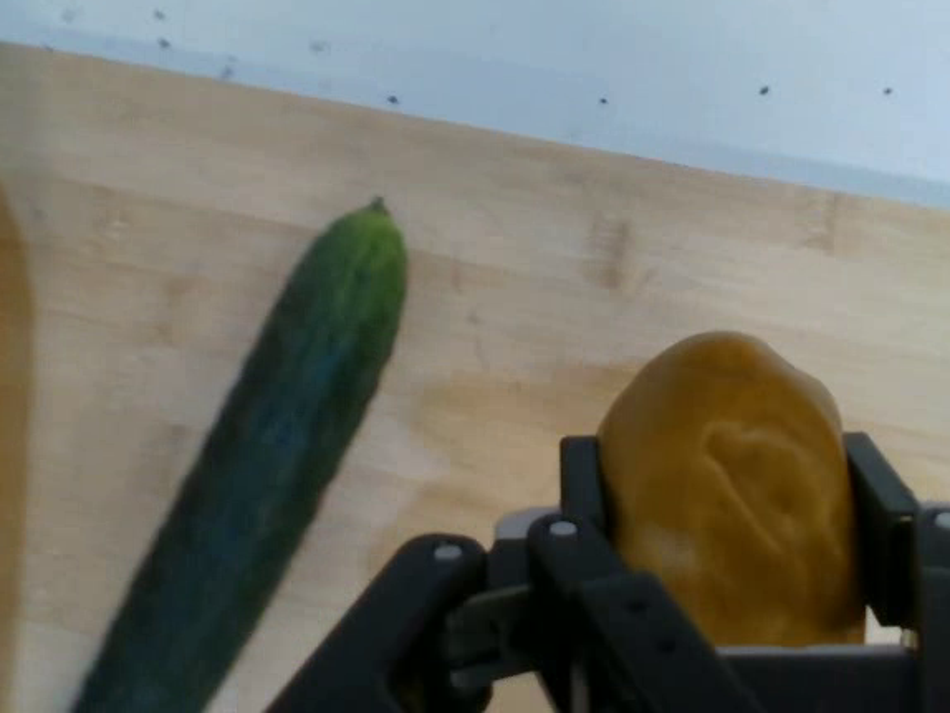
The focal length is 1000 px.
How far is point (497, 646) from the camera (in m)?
0.13
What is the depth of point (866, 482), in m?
0.16
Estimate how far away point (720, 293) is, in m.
0.32
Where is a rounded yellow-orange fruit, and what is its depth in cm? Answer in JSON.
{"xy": [729, 467], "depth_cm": 15.4}
